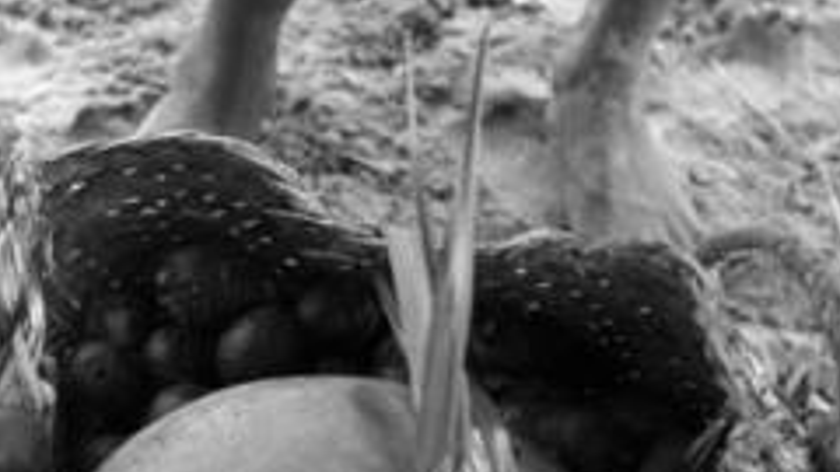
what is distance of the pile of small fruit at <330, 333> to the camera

140.9 centimetres

